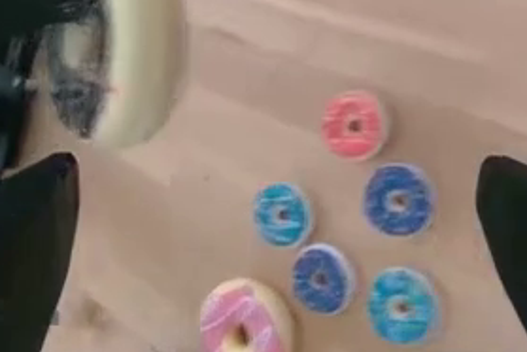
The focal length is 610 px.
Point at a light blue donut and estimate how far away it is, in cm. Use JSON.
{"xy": [282, 214], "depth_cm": 47.3}
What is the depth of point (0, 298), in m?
0.075
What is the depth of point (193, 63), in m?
0.555
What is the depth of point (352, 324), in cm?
43.6
